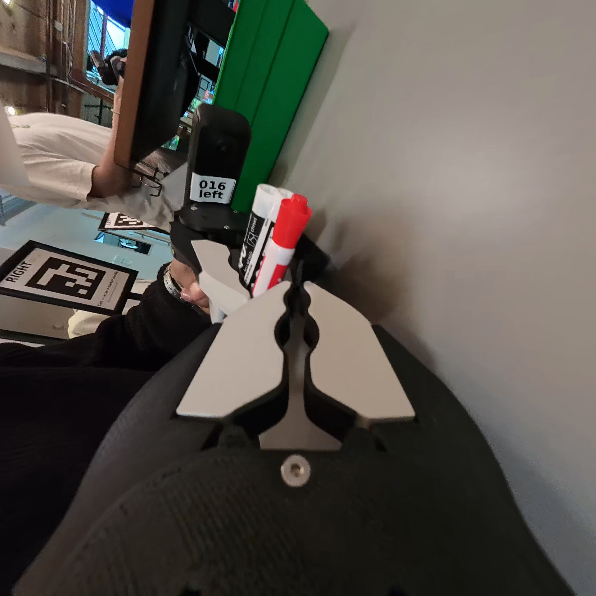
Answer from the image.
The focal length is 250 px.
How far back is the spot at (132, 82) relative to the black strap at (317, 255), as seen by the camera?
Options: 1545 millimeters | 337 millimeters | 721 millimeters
337 millimeters
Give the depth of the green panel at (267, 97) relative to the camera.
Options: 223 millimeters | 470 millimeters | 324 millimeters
324 millimeters
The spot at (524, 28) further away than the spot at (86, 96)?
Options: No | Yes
No
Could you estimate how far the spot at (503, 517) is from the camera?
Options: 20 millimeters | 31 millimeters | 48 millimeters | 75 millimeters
48 millimeters
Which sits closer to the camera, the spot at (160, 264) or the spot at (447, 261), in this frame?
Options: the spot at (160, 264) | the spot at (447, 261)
the spot at (447, 261)
